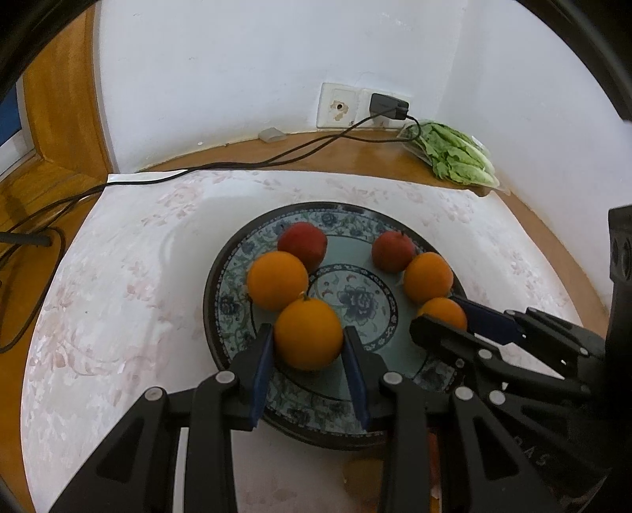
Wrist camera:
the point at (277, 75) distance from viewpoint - 0.269 meters
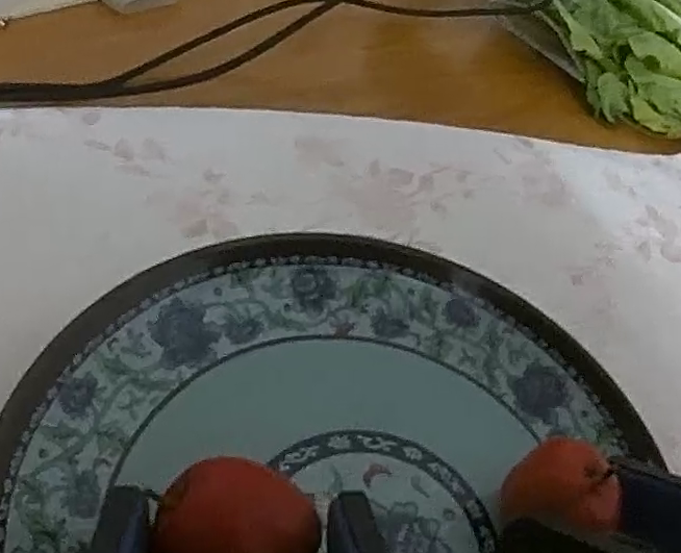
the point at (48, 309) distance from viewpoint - 0.163 meters
